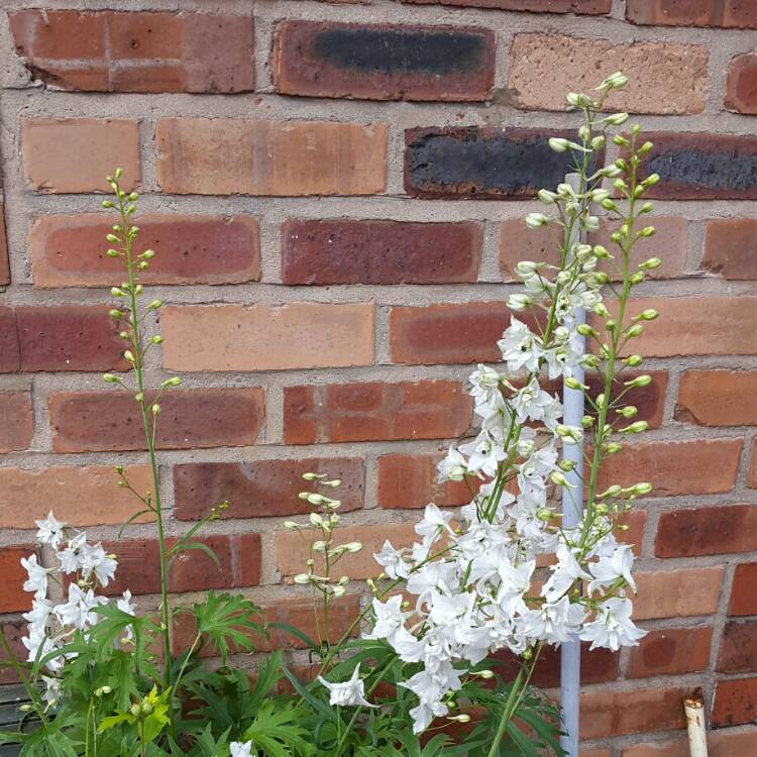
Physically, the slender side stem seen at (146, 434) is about 18 in in length.
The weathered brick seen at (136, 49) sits 46 in from the camera.
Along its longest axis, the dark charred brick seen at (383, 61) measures 9 in.
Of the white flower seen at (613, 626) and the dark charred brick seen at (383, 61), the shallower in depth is the white flower.
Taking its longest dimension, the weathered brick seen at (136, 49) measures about 9 in.
